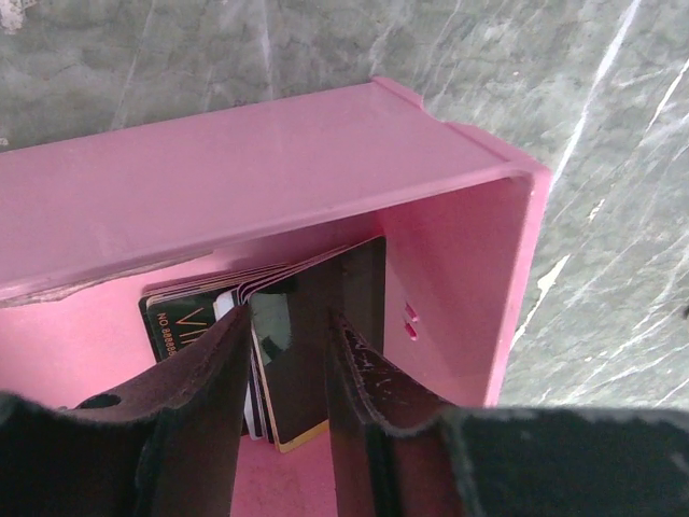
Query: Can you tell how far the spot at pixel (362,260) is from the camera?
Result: Somewhere near 16.8 centimeters.
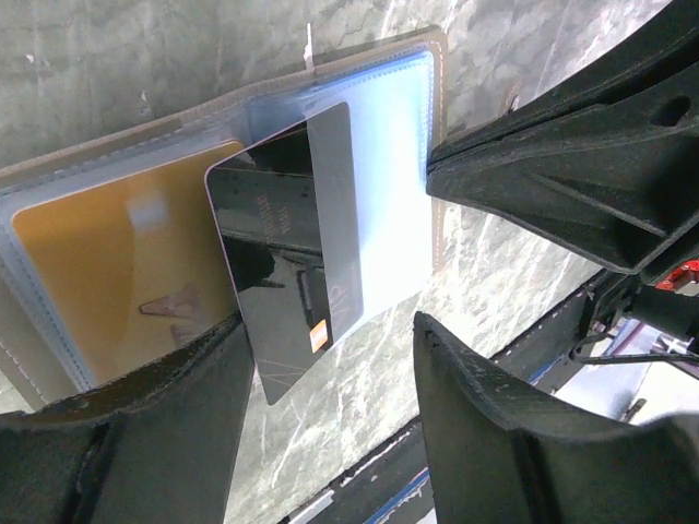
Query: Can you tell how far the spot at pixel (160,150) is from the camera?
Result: Somewhere near 11.4 centimeters.
